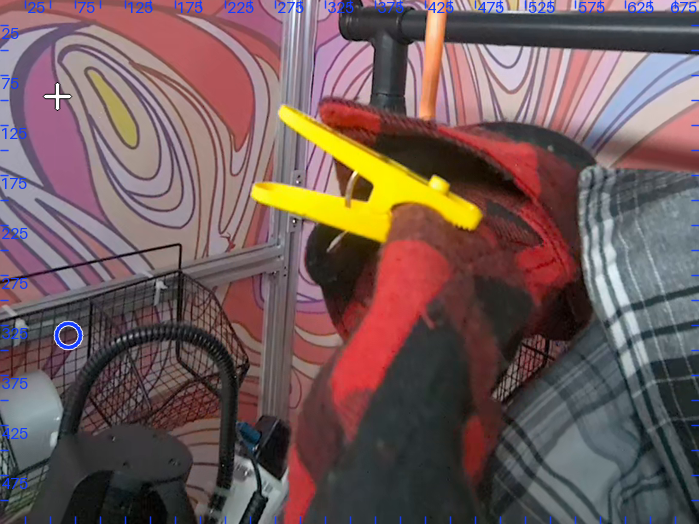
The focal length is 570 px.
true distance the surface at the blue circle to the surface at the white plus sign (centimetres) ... 24.9
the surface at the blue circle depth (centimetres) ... 69.6
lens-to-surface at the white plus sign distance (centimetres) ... 62.6
